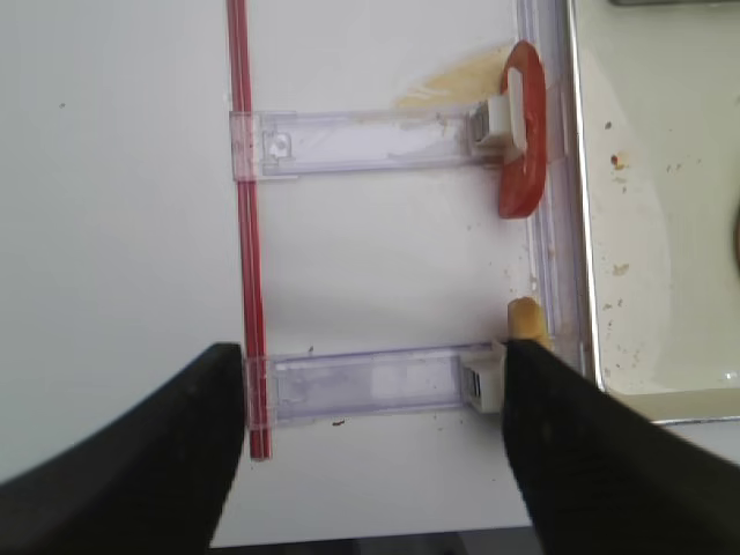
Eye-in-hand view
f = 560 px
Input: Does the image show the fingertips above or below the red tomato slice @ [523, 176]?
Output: below
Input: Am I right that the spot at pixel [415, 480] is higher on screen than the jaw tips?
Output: no
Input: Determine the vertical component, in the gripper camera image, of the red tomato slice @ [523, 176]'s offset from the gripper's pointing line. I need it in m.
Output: 0.002 up
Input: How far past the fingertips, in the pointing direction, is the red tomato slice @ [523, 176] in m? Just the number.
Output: 0.173
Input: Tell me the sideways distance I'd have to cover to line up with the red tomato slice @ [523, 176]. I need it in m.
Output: 0.076 to the right
